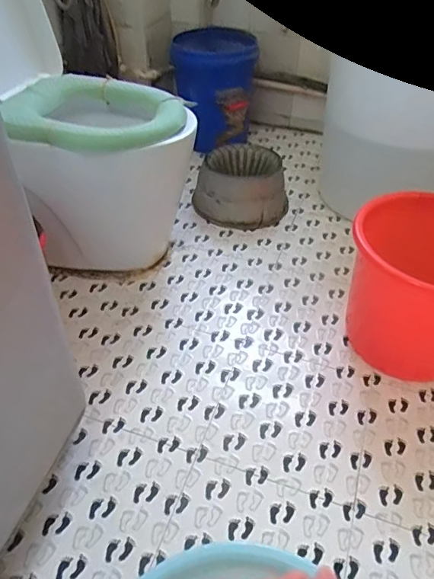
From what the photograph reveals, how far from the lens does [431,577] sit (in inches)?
30.05

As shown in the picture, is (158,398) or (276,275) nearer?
(158,398)

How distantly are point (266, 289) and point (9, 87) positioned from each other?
2.574 feet

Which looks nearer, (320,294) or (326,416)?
(326,416)

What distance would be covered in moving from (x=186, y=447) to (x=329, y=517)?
0.962ft

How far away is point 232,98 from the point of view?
5.382 ft

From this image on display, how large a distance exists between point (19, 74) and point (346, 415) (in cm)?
104.3

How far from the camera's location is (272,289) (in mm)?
1259

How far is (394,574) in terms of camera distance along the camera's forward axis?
763 mm

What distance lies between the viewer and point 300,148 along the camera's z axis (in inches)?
72.07

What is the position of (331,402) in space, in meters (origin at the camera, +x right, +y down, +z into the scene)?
(0.246, 0.243, 0.998)

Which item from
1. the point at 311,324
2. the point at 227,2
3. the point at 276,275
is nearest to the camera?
the point at 311,324

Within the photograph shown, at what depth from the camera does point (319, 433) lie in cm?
94.6

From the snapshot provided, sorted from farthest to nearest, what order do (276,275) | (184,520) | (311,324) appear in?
(276,275) > (311,324) > (184,520)

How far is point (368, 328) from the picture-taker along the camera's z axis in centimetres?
107.1

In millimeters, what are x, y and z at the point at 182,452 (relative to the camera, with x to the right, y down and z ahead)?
(-68, 321, 915)

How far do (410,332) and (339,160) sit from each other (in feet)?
2.277

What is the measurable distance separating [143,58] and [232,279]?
98.7 centimetres

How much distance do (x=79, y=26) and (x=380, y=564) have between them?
5.434ft

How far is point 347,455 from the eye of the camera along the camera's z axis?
91.3 centimetres

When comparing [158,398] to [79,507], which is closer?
[79,507]

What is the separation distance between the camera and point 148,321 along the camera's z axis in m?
1.171

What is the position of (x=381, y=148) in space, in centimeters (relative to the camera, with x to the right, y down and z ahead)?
(51.1, -43.8, 144.1)
